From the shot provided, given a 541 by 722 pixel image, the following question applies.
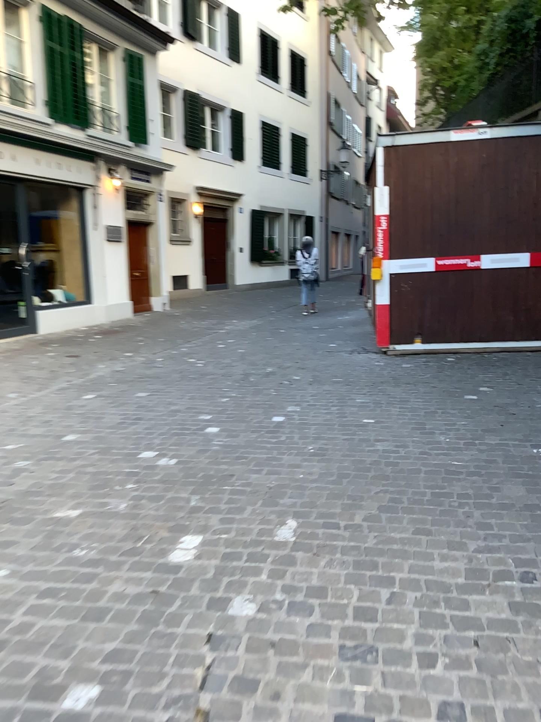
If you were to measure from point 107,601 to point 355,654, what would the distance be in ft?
2.88

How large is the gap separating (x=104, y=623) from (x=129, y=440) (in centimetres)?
218

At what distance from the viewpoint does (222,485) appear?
3.19 meters

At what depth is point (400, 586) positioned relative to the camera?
212cm

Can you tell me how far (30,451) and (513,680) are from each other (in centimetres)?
318

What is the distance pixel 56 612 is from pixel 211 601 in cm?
52

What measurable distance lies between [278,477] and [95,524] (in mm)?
1006

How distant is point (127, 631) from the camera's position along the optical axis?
75.3 inches

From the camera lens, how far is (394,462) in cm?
341

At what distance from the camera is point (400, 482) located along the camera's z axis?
3.11 metres

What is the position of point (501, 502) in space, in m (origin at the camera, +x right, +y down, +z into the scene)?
(1.08, 0.69, 2.80)

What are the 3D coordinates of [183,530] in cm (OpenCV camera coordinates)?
(-38, 78, 264)

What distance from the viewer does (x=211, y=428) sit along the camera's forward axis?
14.1 ft

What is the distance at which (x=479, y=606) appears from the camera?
78.1 inches

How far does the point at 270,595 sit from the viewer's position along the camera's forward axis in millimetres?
2092

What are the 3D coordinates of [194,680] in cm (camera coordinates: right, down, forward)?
(-21, 92, 169)

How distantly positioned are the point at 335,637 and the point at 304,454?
1.82 metres

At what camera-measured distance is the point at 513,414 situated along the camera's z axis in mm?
4234
